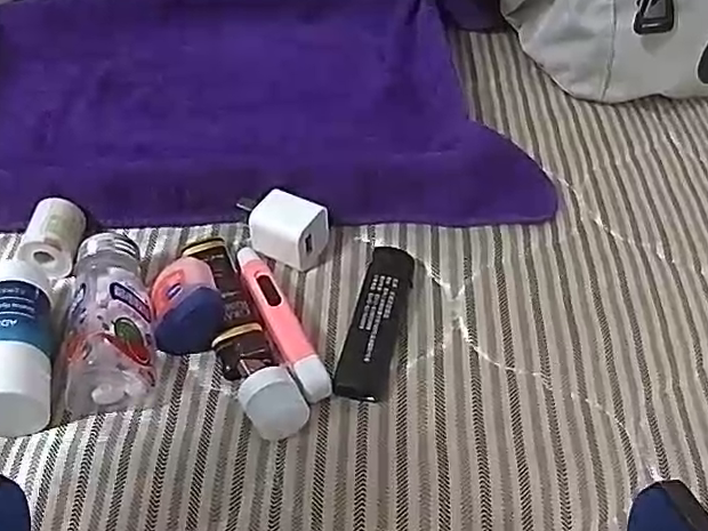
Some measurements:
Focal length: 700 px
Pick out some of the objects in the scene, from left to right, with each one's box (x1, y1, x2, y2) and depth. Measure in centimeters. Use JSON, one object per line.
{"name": "clear plastic bottle", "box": [62, 233, 156, 419], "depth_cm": 26.9}
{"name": "white power adapter", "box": [248, 190, 330, 271], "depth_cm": 32.2}

